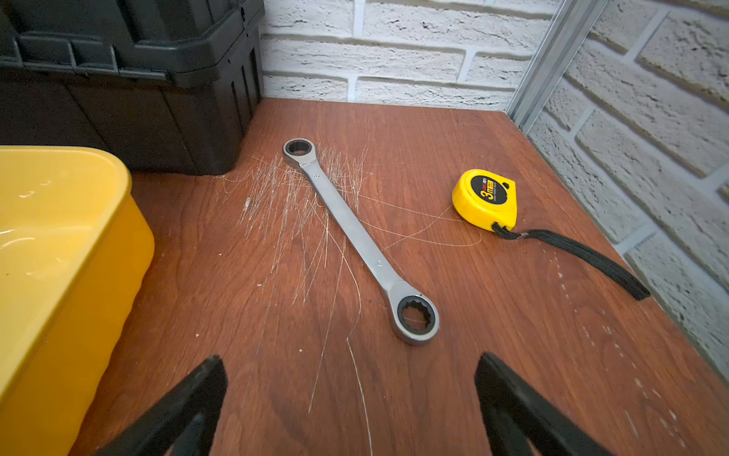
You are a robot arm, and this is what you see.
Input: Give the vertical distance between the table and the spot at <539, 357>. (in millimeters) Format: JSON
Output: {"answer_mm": 0}
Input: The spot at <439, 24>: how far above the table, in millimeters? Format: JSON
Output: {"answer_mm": 95}
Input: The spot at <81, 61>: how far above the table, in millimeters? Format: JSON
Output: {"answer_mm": 95}
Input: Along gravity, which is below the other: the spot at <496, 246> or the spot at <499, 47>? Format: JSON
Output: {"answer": "spot at <496, 246>"}
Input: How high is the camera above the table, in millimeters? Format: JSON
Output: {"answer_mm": 174}
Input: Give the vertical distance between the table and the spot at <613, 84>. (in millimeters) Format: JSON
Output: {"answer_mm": 79}
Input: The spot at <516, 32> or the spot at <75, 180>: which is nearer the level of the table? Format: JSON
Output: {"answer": "spot at <75, 180>"}
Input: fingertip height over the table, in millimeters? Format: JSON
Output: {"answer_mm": 70}
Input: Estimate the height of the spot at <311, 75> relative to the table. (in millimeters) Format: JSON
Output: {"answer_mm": 19}
